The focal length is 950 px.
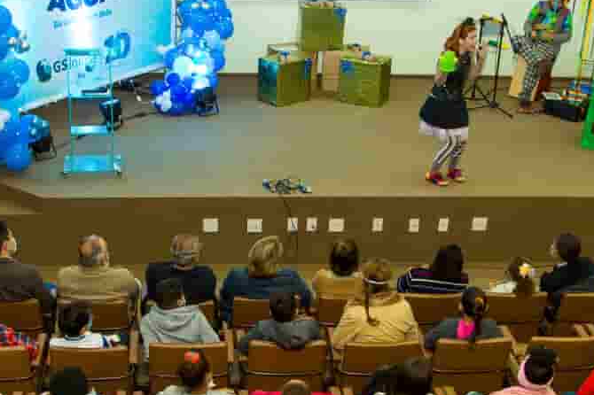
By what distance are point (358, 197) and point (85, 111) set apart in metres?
3.54

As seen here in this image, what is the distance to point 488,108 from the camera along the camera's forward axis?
35.6 feet

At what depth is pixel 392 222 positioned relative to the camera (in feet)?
26.6

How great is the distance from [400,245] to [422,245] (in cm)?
19

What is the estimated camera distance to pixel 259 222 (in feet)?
25.8

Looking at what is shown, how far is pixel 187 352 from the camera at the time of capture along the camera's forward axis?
15.7ft

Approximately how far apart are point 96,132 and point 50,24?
1.08 meters

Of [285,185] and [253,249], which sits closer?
[253,249]

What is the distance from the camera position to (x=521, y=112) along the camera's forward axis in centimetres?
1073

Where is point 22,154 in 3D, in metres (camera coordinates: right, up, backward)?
(-2.36, 0.37, -8.08)

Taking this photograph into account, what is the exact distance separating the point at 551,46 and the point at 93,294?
6745 millimetres

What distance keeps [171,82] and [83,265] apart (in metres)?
4.42

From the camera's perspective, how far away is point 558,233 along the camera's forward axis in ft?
27.2

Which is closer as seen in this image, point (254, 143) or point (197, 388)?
point (197, 388)

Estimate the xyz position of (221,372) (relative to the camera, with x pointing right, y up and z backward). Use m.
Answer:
(-0.42, -0.97, -5.19)

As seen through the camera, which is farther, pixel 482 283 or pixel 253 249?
pixel 482 283

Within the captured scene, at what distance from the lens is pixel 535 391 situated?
4643 millimetres

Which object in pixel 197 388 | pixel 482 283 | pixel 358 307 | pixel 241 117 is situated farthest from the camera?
pixel 241 117

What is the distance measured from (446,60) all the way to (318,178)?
149 cm

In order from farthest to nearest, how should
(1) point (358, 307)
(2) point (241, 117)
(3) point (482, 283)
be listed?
(2) point (241, 117)
(3) point (482, 283)
(1) point (358, 307)

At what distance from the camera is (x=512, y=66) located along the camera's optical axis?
38.6 ft

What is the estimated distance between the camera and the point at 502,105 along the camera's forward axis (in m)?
10.9

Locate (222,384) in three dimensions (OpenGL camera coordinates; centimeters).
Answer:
(-42, -104, -518)
